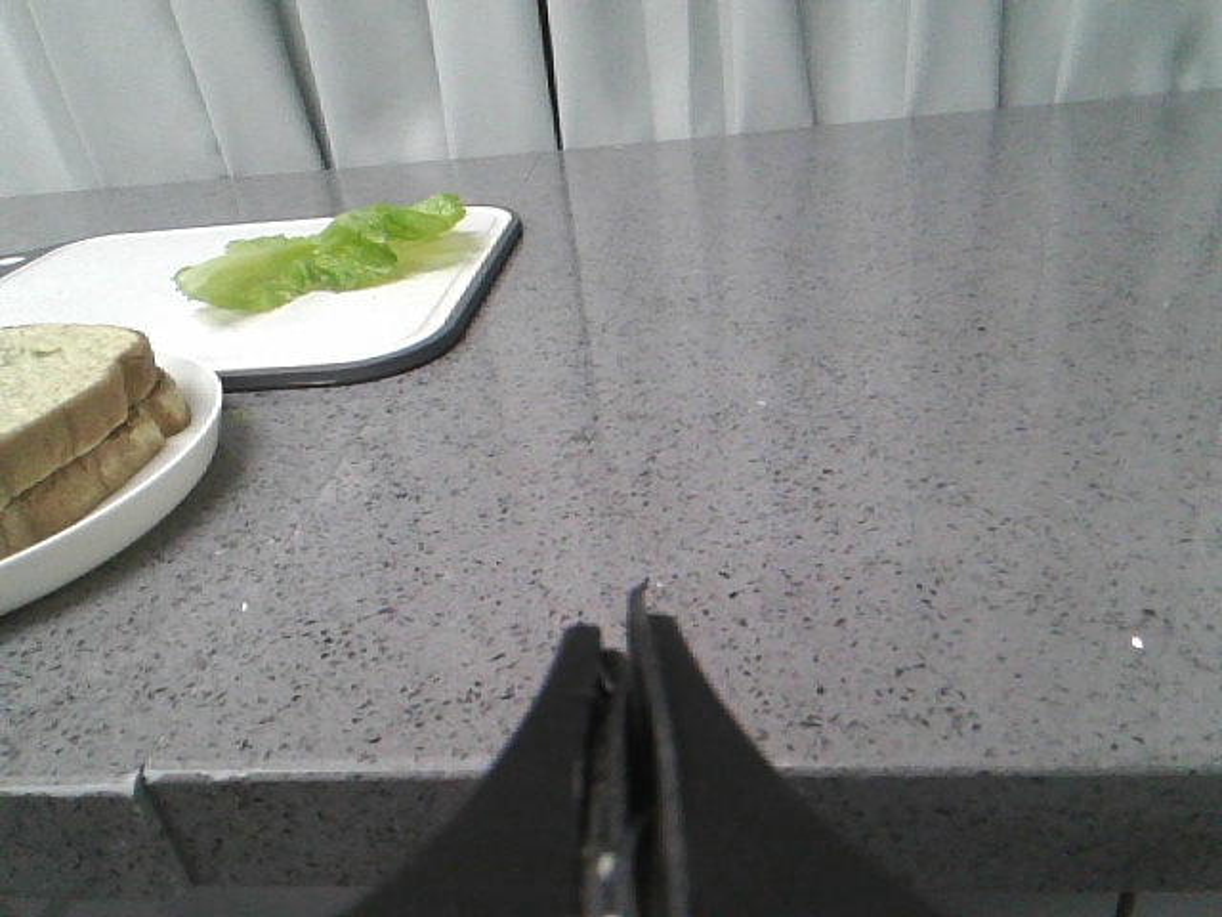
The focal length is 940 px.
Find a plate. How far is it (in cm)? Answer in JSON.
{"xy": [48, 564], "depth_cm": 26.2}
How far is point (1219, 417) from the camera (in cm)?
29.6
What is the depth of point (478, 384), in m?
0.38
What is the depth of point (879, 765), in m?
0.19
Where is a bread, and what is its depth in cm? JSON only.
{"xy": [100, 367], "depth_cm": 32.3}
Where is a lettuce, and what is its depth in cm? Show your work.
Position in the image: (363, 249)
Edges: (183, 293), (455, 225)
Span in pixels = √((455 − 183)² + (293 − 225)²) = 280 px
True span ≈ 14.1 cm
Distance from the camera = focal length × true span ÷ span in pixels = 940 × 14.1 ÷ 280 = 47.3 cm
